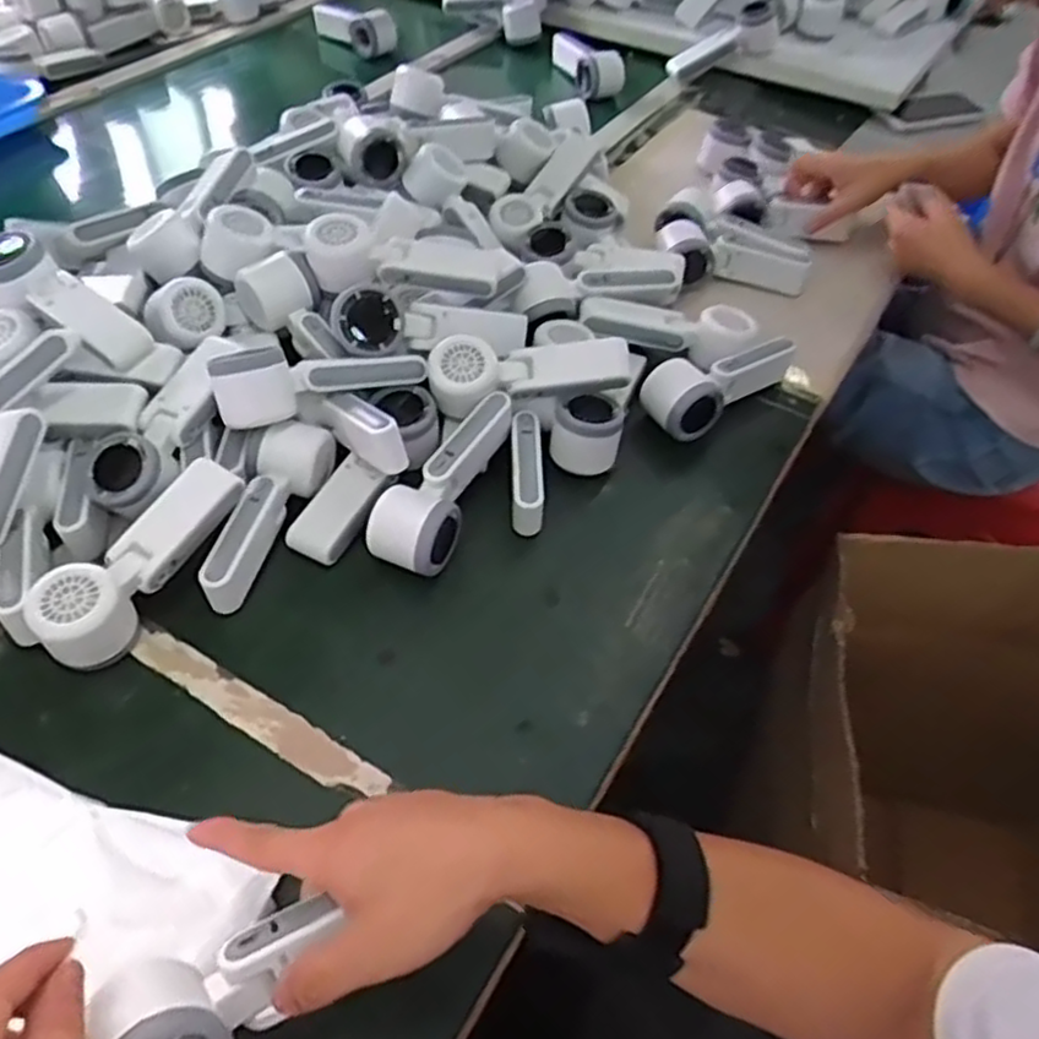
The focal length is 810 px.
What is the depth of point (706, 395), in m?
0.712
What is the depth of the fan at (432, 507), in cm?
63.6
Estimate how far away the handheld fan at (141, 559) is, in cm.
57.4
